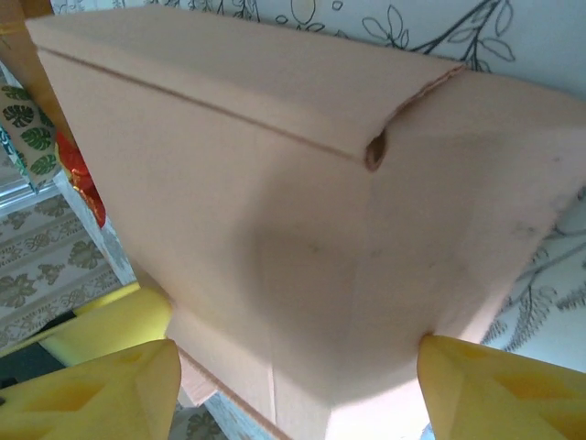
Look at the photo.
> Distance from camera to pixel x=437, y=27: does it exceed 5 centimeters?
Yes.
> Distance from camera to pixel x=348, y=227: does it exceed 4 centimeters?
Yes.
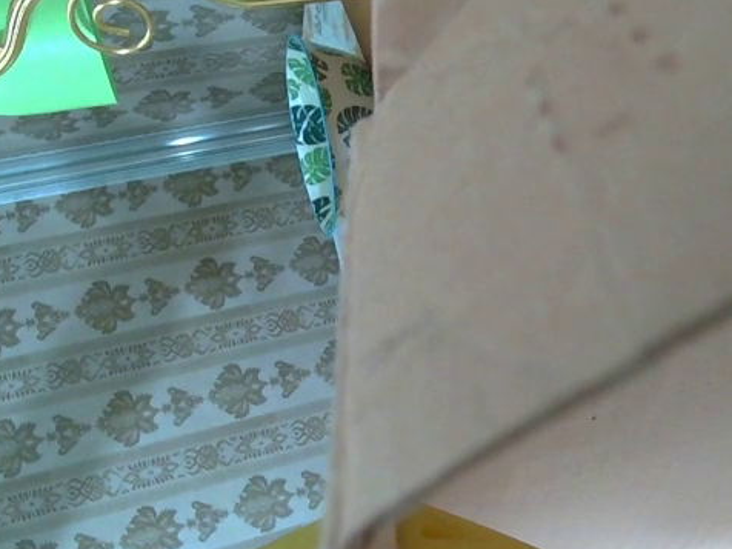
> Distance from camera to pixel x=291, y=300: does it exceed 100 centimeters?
No.
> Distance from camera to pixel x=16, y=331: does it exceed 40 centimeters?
Yes.
